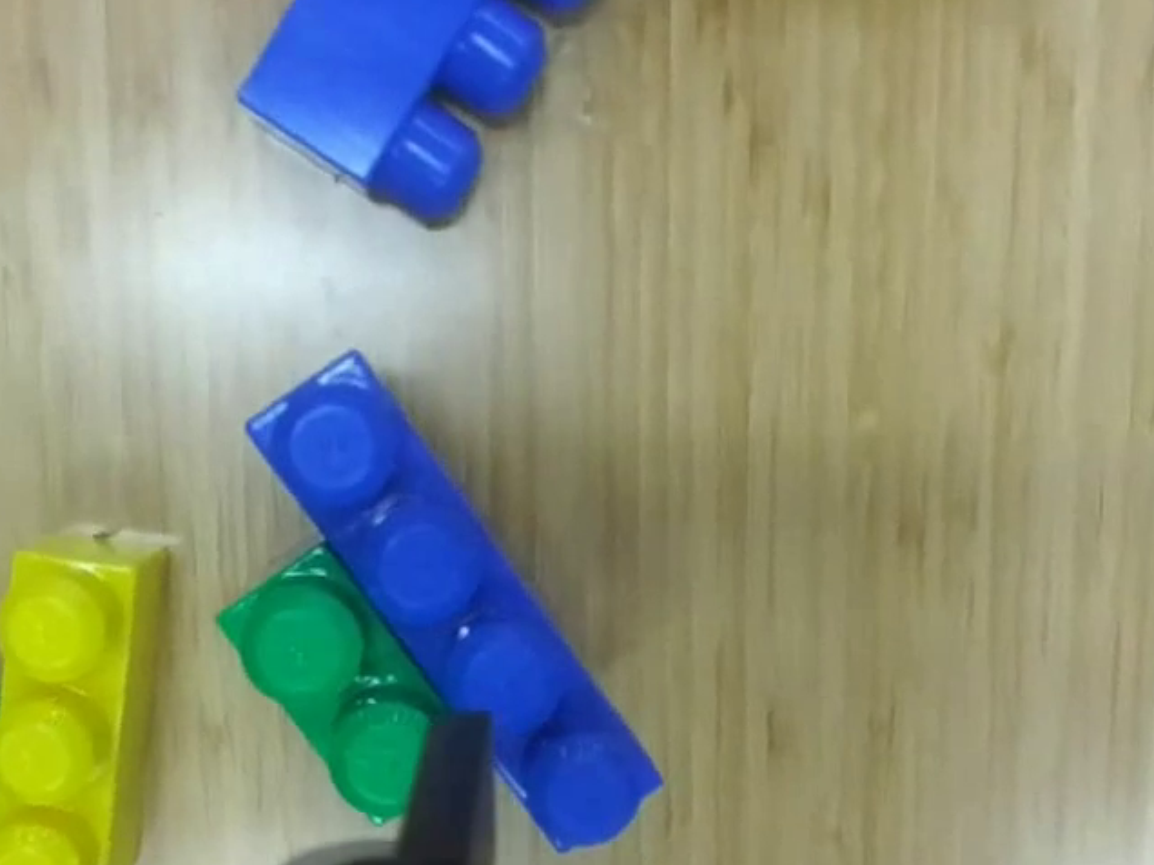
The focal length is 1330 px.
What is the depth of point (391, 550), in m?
0.283
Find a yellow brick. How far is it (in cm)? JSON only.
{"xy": [69, 720], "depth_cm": 32.5}
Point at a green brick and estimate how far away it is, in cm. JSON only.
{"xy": [322, 651], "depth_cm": 28.8}
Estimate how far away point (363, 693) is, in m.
0.301
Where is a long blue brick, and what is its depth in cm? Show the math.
Location: (449, 579)
Opposite edges: (300, 387), (620, 831)
Size in pixels = √((620 − 300)² + (831 − 387)²) = 547 px
Actual size ≈ 12.0 cm
Depth = focal length × actual size / size in pixels = 1330 × 12.0 / 547 = 29.2 cm
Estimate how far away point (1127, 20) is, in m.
0.382
